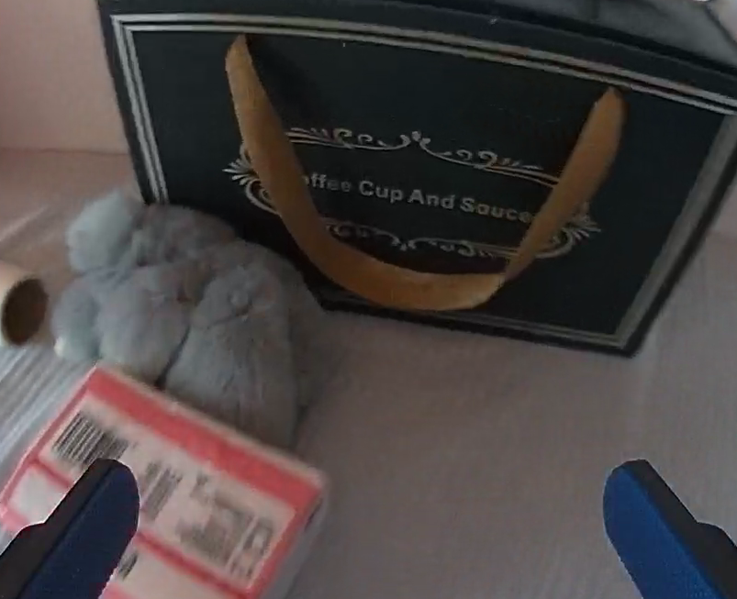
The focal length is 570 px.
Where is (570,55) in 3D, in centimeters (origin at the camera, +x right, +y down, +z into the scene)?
(7.0, -8.5, 17.5)

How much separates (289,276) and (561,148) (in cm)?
13.0

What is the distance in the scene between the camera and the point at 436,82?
0.634ft

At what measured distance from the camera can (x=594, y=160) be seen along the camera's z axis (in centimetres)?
19.2

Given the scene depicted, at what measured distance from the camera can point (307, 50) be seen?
193mm

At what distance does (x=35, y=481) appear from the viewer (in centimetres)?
18.7

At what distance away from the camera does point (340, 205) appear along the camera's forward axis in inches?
9.77

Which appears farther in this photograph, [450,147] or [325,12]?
[450,147]

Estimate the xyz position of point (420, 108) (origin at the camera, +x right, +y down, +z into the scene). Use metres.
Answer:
(0.019, -0.071, 0.203)

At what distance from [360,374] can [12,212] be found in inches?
11.17

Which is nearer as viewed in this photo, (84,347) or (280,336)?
(280,336)

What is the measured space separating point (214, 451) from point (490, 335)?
16.2cm

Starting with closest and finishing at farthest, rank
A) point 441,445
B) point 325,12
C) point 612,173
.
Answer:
point 325,12
point 612,173
point 441,445

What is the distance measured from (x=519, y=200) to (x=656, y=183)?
58mm

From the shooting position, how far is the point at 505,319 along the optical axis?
28.5 centimetres

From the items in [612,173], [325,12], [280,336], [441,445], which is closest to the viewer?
[325,12]

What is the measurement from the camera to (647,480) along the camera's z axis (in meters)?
0.10

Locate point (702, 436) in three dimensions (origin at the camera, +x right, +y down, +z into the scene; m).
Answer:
(0.180, 0.074, 0.262)

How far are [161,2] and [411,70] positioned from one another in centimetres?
10.1

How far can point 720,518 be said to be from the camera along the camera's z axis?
0.758 ft

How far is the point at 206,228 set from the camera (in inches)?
10.11

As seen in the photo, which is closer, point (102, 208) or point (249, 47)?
point (249, 47)

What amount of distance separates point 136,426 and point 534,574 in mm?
178
